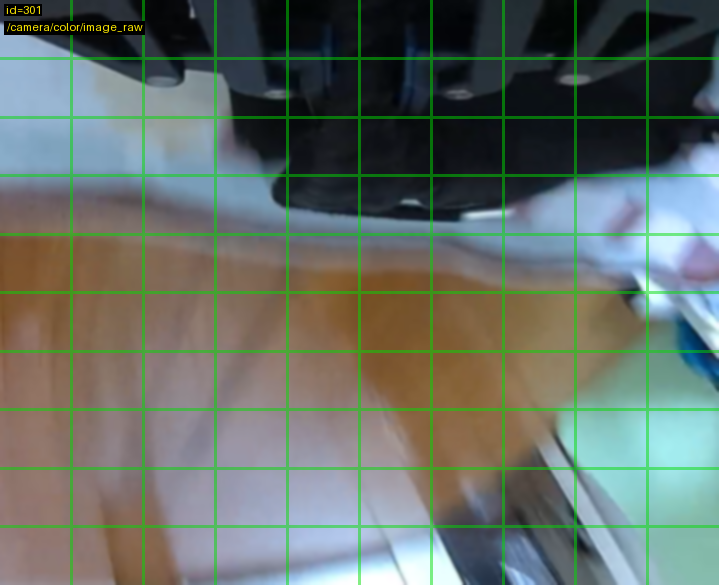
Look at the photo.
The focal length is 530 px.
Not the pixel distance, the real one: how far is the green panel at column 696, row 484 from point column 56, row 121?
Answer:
Around 99.6 cm.
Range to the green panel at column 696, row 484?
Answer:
I'd say 75.0 cm.
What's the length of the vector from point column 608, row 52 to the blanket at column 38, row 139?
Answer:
I get 24.8 cm.
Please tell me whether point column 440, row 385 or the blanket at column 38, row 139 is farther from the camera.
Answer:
Point column 440, row 385, I'd say.
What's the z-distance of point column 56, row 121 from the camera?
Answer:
Approximately 21.6 cm.
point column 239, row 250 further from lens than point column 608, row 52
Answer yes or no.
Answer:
yes
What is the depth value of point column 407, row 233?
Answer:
That's 37.4 cm.
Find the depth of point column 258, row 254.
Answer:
Estimated at 33.9 cm.
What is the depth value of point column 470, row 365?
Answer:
Somewhere near 58.8 cm.
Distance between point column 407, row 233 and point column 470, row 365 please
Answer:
Approximately 26.3 cm.
